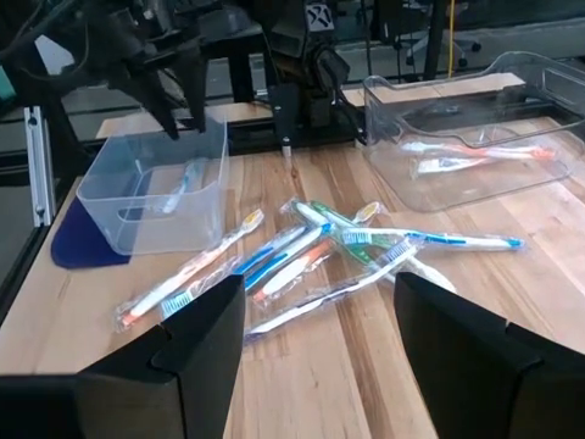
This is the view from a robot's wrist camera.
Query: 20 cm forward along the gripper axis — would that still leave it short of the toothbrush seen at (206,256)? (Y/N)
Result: Y
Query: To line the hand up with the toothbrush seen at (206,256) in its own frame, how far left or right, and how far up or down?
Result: Left by 3.9 in / down by 5.0 in
